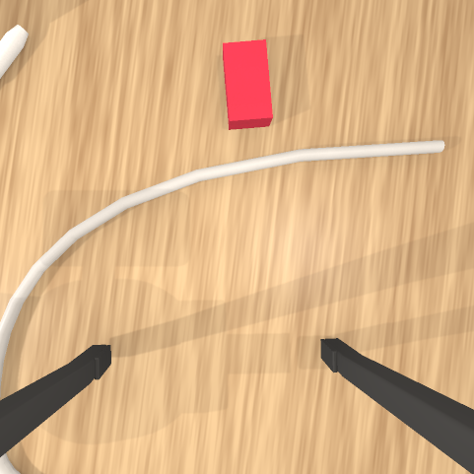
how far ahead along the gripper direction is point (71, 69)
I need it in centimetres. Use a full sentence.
Looking down the gripper's axis, the fingertips are behind point (71, 69) by 0.8 centimetres.

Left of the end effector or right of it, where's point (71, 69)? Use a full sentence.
Measured against the claw, point (71, 69) lies left.

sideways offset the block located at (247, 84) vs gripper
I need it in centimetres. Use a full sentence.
The left-right offset of the block located at (247, 84) with respect to the end effector is 1.5 centimetres to the right.

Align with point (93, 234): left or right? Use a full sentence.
Relative to my fingers, point (93, 234) is on my left.

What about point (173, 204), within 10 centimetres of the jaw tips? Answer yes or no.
Yes.

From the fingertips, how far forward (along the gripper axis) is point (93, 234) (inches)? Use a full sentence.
Depth-wise, along the approach, point (93, 234) lies in front of the fingers by 0.2 inches.

